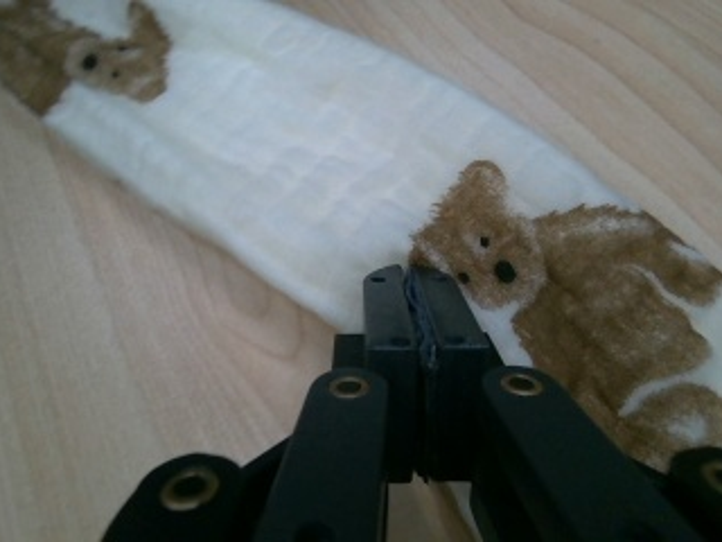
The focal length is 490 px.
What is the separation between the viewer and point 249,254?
10.9 centimetres

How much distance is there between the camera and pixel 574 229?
0.092 m

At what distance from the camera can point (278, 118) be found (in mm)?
118

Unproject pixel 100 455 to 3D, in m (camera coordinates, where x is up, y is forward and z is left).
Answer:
(-0.041, 0.109, 0.058)

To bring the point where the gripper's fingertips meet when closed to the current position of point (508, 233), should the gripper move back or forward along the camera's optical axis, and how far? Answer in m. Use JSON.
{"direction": "back", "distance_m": 0.018}

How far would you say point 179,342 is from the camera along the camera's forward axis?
0.118 meters

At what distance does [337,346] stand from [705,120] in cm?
11.9

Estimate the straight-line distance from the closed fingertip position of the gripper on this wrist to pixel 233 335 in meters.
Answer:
0.041

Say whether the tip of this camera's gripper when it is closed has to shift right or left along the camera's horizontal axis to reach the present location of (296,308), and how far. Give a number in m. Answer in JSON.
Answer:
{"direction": "left", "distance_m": 0.023}

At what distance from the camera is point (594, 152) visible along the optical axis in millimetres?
130

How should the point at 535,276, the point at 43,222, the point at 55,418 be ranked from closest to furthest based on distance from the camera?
the point at 535,276 < the point at 55,418 < the point at 43,222

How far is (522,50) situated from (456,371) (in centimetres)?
11.4

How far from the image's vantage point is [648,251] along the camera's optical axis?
3.52 inches

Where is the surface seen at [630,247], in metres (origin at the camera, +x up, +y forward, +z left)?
(0.004, 0.090, -0.050)

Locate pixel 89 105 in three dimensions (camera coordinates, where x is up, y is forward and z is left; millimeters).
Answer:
(44, 130, 72)

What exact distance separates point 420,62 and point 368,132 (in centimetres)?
4.8

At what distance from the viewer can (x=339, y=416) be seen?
0.063 m

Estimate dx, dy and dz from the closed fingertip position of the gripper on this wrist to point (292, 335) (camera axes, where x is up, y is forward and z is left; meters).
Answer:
(-0.009, 0.004, 0.025)

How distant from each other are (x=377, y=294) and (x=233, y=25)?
0.092 meters

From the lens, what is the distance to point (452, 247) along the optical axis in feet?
0.319

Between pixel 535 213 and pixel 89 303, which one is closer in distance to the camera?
pixel 535 213

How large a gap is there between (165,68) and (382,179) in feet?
0.229

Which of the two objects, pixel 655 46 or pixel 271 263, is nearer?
pixel 271 263

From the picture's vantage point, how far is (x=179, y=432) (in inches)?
4.32

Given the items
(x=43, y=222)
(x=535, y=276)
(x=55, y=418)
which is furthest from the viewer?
(x=43, y=222)

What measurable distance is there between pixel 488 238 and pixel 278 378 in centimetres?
5.6

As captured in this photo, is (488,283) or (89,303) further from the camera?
(89,303)
